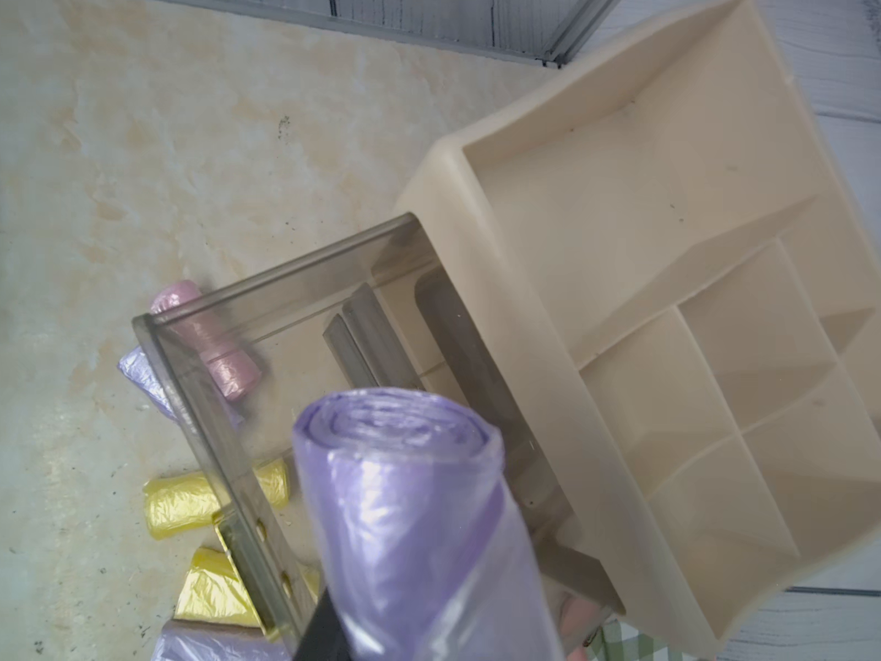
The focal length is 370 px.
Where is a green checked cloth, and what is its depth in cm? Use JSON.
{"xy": [620, 637], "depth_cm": 40.2}
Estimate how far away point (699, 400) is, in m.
0.150
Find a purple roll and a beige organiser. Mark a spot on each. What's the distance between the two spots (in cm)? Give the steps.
Purple roll: at (425, 552), depth ≈ 6.2 cm
Beige organiser: at (639, 214), depth ≈ 18.5 cm
Difference across the image ≈ 15.0 cm
Depth difference = 18.5 - 6.2 = 12.3 cm
Total distance = √(difference across the image² + depth difference²) = √(15.0² + 12.3²) = 19.4 cm
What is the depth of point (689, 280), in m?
0.165
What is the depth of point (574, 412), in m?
0.139
